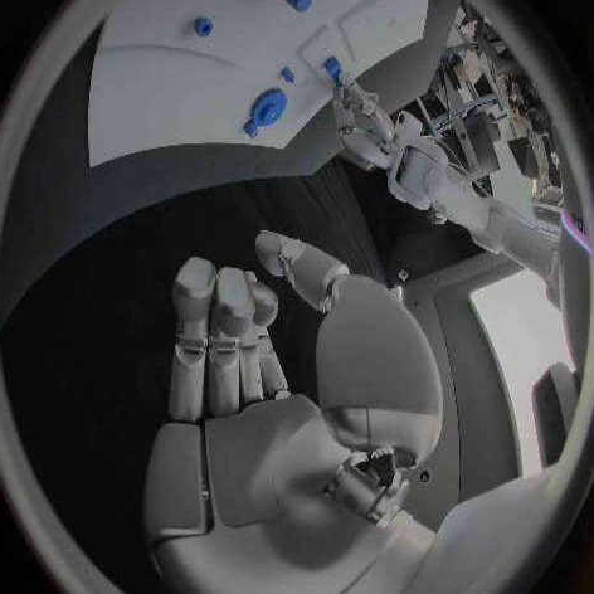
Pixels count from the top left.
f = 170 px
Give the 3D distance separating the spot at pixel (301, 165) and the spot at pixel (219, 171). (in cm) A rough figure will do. 38 centimeters or so.
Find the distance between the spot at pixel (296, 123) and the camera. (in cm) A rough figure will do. 30 centimeters.
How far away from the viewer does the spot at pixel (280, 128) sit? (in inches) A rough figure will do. The spot at pixel (280, 128) sits about 11 inches away.
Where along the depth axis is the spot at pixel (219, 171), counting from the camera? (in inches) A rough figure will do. The depth is 12 inches.
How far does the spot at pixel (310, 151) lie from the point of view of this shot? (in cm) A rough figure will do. The depth is 50 centimeters.
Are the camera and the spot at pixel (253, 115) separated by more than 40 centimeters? no
